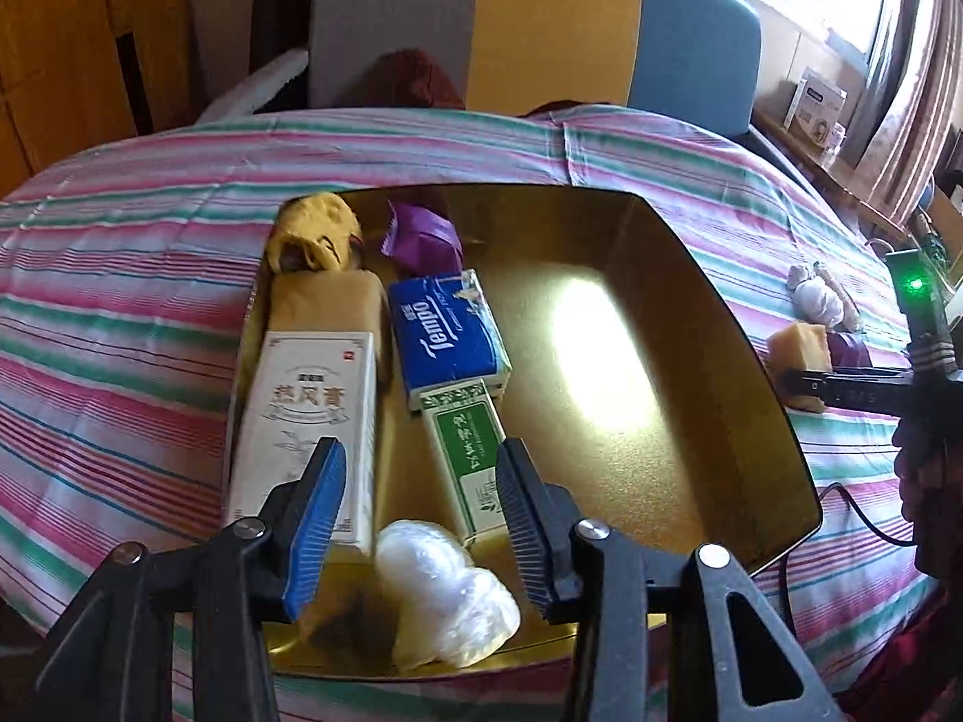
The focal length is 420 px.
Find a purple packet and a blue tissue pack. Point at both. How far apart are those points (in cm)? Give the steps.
Purple packet: pixel (423, 244), depth ≈ 25.9 cm
Blue tissue pack: pixel (446, 331), depth ≈ 21.9 cm
Gap in the image plane ≈ 5.5 cm
Depth gap = 25.9 − 21.9 = 4.0 cm
Straight-line distance = √(gap in the image plane² + depth gap²) = √(5.5² + 4.0²) = 6.8 cm
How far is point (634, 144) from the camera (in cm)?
43.5
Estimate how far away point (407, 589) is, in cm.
13.7
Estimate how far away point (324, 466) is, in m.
0.105
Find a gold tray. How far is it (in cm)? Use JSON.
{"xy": [640, 400], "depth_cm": 23.7}
